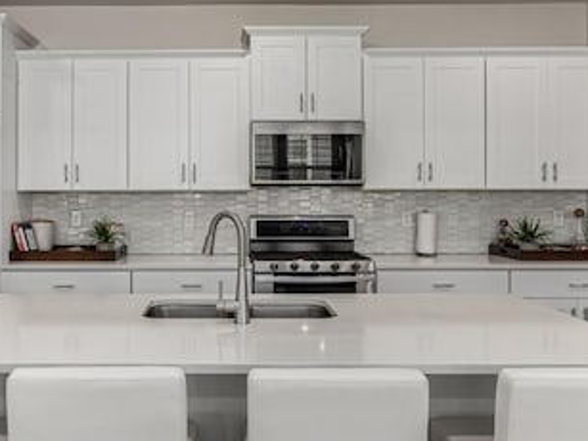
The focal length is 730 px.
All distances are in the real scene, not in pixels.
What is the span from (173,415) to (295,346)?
508 mm

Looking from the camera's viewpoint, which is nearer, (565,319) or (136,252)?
(565,319)

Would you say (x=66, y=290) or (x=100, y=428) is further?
(x=66, y=290)

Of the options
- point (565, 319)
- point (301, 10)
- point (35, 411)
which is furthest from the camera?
point (301, 10)

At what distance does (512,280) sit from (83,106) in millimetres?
2937

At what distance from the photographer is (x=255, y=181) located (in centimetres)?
474

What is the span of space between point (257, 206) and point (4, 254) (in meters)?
1.75

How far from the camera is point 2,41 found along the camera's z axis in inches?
170

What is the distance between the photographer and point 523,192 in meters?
5.35

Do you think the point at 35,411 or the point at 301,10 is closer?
the point at 35,411

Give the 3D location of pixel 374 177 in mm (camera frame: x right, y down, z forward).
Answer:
(526, -293, 4948)

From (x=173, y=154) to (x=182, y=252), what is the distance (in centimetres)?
76

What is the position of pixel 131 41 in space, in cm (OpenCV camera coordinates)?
(-117, -128, 508)

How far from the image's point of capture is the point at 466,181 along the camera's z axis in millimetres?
5007

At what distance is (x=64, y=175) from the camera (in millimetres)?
4692

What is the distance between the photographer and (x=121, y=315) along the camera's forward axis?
2644 millimetres

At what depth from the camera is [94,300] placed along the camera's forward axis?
297 cm

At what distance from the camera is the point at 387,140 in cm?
494

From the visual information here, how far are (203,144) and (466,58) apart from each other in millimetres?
1835

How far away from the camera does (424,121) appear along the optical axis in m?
4.95

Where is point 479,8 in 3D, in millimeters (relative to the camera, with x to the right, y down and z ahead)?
(1330, -1532, 5342)

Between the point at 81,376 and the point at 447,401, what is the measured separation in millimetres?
1241

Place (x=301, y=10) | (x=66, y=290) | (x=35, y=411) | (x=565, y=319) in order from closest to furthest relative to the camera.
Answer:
1. (x=35, y=411)
2. (x=565, y=319)
3. (x=66, y=290)
4. (x=301, y=10)
